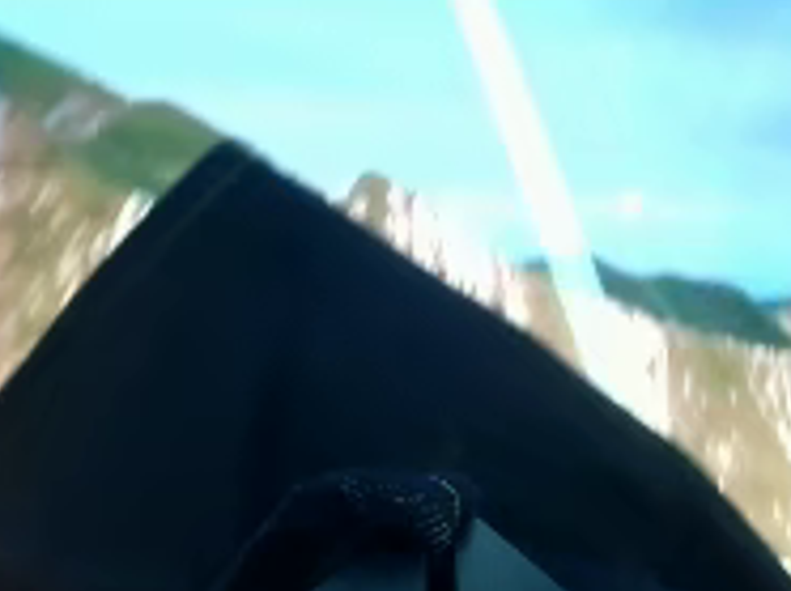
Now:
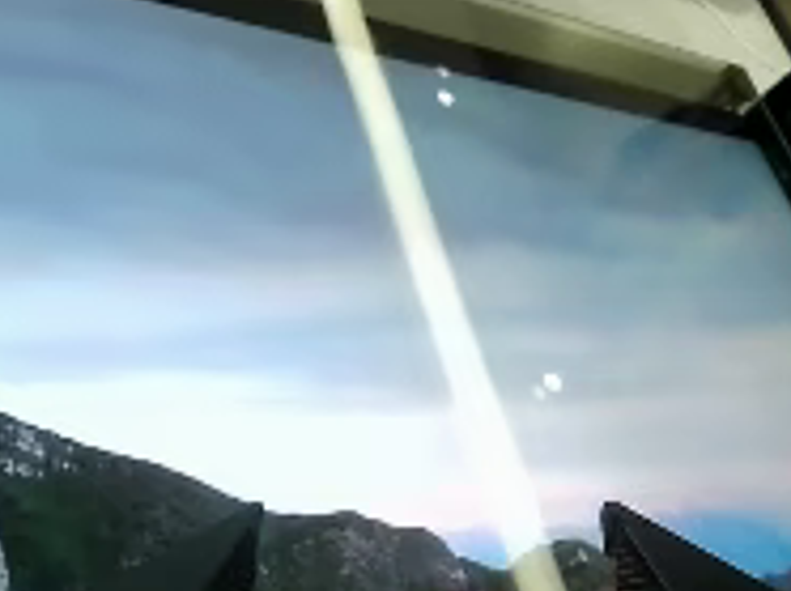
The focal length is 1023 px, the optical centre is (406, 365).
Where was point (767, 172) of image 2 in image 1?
out of view
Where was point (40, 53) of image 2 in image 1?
out of view
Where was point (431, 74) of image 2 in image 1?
out of view
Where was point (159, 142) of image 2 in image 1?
out of view
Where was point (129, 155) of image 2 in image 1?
out of view
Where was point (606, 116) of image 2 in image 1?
out of view
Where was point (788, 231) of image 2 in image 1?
out of view
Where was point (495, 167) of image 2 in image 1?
out of view
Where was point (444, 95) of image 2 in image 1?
out of view
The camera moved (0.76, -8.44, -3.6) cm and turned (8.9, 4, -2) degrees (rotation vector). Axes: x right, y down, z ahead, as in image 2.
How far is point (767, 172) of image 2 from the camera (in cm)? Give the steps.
Same point in image 1: out of view, so can't triangulate
Depth by eye ≈ 111.5 cm
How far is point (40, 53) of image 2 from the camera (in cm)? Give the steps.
Same point in image 1: out of view, so can't triangulate
Depth by eye ≈ 69.0 cm
